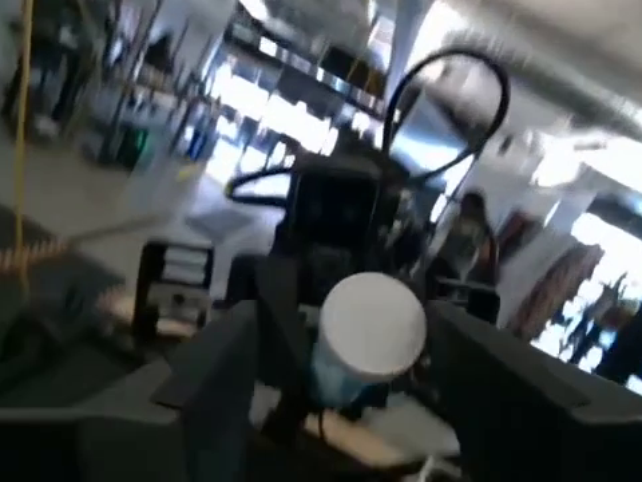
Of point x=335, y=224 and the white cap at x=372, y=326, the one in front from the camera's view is the white cap at x=372, y=326.
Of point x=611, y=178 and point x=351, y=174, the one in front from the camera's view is point x=351, y=174.
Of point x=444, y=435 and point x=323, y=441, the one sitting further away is point x=444, y=435.
